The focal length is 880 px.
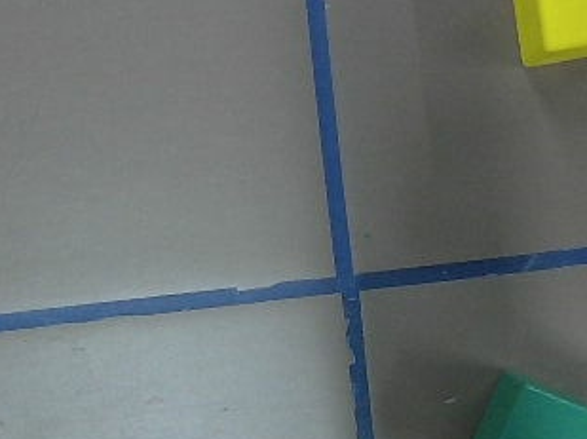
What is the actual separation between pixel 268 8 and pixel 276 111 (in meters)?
0.055

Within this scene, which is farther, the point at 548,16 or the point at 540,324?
the point at 540,324

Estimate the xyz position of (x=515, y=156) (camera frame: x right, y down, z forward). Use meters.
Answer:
(0.123, -0.034, 0.497)

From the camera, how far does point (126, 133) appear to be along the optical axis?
497 millimetres

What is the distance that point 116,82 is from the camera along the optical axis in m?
0.497

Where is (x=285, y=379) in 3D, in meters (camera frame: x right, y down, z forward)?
(-0.004, 0.091, 0.497)

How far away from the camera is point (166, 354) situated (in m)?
0.497

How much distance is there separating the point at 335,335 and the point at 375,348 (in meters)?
0.024

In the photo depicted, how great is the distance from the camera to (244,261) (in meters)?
0.497

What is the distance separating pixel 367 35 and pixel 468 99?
6.6 cm

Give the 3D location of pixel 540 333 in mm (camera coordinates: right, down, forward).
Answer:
(140, 65, 497)

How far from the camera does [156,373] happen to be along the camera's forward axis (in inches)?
19.58

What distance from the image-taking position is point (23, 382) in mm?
498

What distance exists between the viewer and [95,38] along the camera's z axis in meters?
0.497

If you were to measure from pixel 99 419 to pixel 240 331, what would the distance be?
96 millimetres

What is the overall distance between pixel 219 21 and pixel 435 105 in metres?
0.127

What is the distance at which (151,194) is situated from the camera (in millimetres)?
497

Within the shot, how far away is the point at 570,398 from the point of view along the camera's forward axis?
49.7 centimetres

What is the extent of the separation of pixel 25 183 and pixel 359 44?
0.658 ft

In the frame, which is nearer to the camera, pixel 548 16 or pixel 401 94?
pixel 548 16

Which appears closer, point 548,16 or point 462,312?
point 548,16
